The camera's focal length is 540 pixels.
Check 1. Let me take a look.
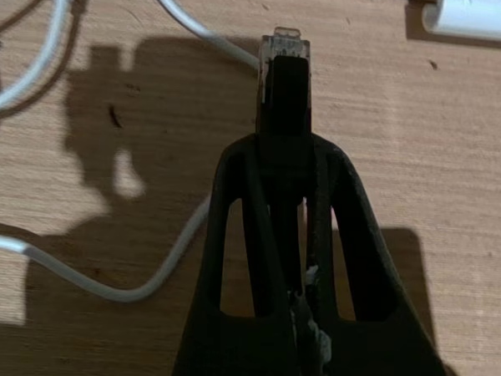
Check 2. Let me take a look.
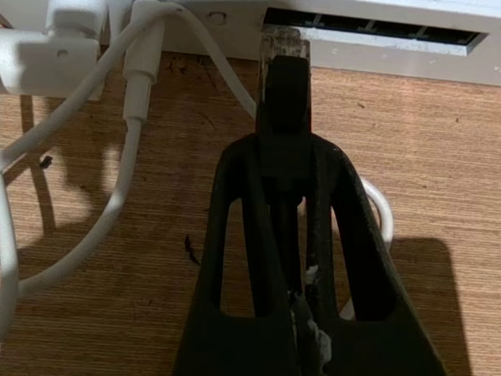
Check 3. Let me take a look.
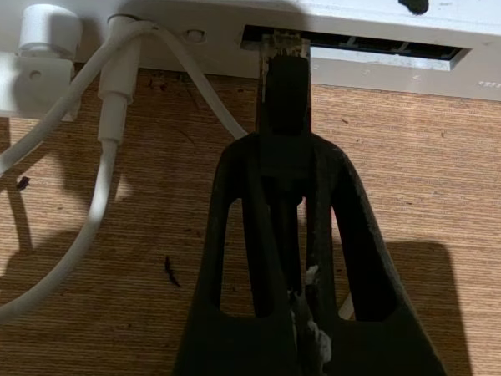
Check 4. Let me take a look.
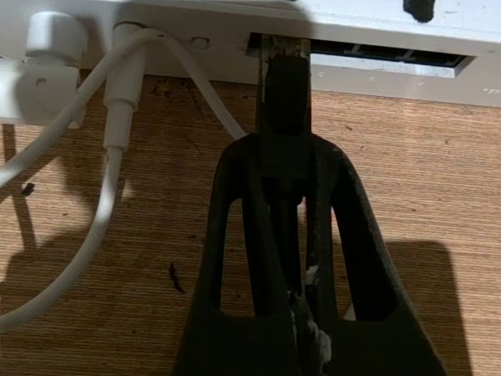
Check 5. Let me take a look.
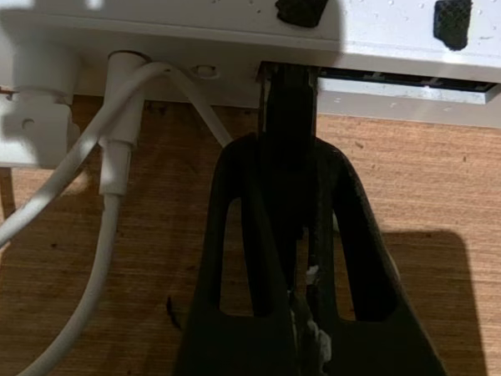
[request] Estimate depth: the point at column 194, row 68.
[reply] approx. 111 mm
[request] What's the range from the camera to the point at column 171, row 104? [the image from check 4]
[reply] approx. 141 mm
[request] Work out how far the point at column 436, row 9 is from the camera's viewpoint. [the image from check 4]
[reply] approx. 119 mm
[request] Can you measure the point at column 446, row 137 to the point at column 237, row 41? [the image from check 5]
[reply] approx. 66 mm
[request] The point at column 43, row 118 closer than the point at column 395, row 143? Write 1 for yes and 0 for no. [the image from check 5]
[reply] 1
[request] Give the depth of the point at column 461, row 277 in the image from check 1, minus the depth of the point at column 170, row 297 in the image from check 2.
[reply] 33 mm
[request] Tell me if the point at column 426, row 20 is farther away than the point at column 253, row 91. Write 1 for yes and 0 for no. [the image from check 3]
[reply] 0
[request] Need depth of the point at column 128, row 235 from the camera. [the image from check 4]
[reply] approx. 130 mm
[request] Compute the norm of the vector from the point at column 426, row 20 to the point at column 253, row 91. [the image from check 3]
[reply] approx. 47 mm
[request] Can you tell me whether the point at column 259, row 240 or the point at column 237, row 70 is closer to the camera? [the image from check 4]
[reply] the point at column 259, row 240
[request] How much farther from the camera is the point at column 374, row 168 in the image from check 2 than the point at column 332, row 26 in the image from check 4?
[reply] 28 mm
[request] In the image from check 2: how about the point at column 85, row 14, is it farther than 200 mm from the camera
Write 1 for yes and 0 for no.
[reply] 0
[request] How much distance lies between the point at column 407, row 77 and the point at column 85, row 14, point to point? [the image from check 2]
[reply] approx. 88 mm
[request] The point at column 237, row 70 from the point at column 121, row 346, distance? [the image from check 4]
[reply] approx. 72 mm
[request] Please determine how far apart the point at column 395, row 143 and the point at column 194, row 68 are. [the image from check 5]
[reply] approx. 56 mm
